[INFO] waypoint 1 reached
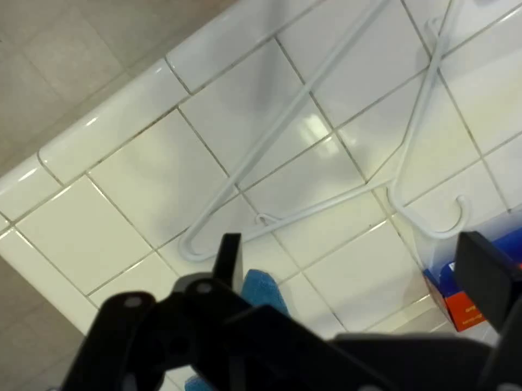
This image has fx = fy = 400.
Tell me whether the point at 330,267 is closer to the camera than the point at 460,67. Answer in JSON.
{"answer": false}

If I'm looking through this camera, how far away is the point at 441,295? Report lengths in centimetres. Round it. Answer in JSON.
{"answer_cm": 40}

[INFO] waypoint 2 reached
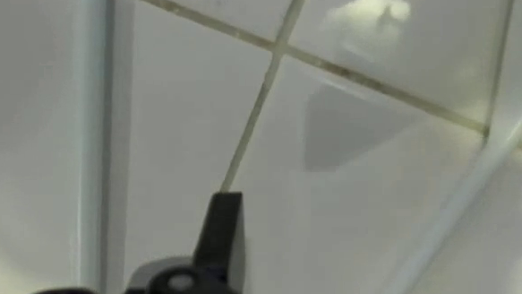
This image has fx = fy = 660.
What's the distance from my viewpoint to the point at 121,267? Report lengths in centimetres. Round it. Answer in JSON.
{"answer_cm": 19}

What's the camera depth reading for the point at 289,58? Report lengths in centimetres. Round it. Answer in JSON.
{"answer_cm": 18}

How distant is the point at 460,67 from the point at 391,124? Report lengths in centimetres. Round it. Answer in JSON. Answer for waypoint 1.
{"answer_cm": 8}

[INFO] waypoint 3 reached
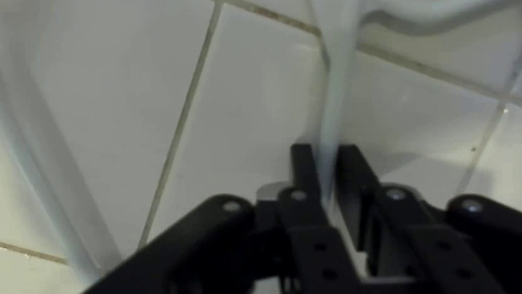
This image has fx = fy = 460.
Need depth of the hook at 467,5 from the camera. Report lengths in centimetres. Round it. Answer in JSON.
{"answer_cm": 16}

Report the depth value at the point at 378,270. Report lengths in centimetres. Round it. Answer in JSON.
{"answer_cm": 13}

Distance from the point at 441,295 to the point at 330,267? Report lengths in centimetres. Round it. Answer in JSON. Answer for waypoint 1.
{"answer_cm": 12}

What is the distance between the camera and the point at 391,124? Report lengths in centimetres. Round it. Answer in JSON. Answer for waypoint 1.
{"answer_cm": 39}

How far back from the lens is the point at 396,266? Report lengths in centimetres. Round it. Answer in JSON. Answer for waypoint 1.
{"answer_cm": 44}

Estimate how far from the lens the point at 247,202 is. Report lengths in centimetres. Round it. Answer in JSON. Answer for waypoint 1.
{"answer_cm": 41}

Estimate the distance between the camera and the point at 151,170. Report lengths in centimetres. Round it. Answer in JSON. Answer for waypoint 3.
{"answer_cm": 17}

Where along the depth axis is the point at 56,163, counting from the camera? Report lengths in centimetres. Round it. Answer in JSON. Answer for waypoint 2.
{"answer_cm": 18}

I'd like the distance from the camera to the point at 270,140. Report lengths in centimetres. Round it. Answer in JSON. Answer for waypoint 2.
{"answer_cm": 18}

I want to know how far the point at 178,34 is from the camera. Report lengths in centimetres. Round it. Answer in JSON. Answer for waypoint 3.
{"answer_cm": 15}

